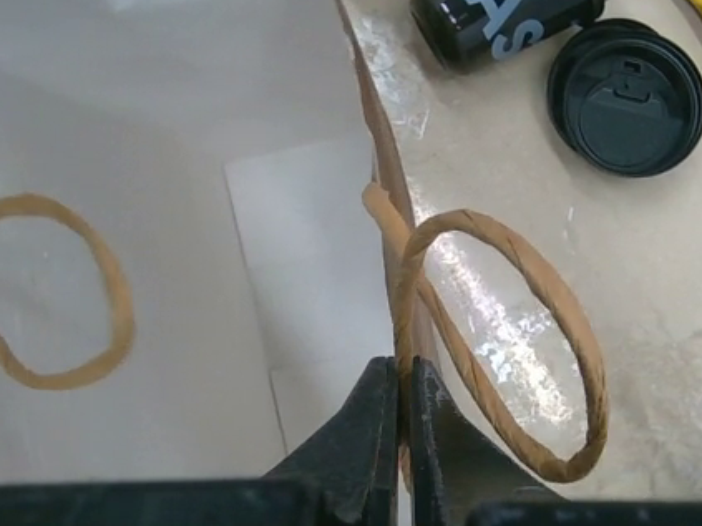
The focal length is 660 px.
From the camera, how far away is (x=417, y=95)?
1.418 ft

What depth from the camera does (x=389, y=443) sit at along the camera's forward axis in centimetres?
9.6

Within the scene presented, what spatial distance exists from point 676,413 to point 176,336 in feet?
1.108

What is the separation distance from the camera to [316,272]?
433mm

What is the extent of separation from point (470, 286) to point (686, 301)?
0.149 metres

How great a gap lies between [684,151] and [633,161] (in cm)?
3.1

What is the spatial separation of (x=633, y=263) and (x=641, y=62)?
131 mm

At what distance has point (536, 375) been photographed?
42.7cm

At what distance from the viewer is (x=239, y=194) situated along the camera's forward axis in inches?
17.02

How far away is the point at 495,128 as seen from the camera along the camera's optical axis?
0.430 meters

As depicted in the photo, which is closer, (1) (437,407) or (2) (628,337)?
(1) (437,407)

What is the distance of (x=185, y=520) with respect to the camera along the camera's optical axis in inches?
1.31

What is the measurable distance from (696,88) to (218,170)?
309 millimetres

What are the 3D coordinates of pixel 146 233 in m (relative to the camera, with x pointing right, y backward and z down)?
(-0.129, -0.430, -0.019)

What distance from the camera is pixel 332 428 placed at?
100 mm

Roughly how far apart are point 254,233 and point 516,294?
177 millimetres

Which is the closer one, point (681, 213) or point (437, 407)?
point (437, 407)

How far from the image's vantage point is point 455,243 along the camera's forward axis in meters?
0.430

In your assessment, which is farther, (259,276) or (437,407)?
(259,276)

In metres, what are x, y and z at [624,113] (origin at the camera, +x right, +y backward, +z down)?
(0.175, -0.406, -0.096)

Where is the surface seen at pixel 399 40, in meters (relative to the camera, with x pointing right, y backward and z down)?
(0.032, -0.433, -0.145)
